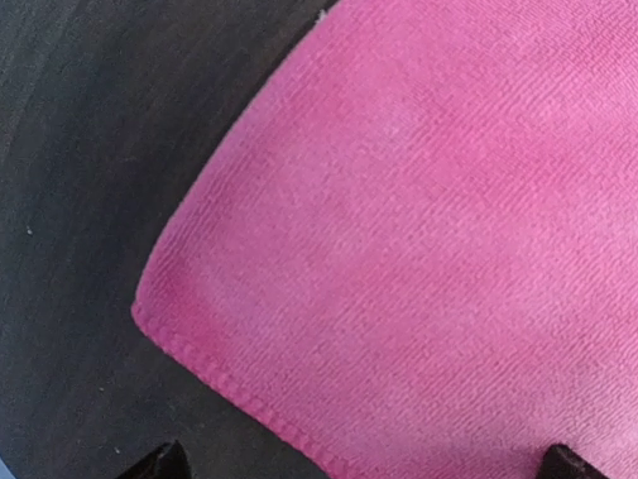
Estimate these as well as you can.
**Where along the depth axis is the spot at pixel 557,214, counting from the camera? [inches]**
I'd estimate 3.1 in.

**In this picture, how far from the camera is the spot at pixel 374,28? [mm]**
Somewhere near 87 mm.

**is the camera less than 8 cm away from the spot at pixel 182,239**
no

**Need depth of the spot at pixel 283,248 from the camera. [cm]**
I'd estimate 9.9 cm.

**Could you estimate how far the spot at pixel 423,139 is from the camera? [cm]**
Around 8.6 cm.

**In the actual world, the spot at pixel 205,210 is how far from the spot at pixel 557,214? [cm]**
That's roughly 8.3 cm.

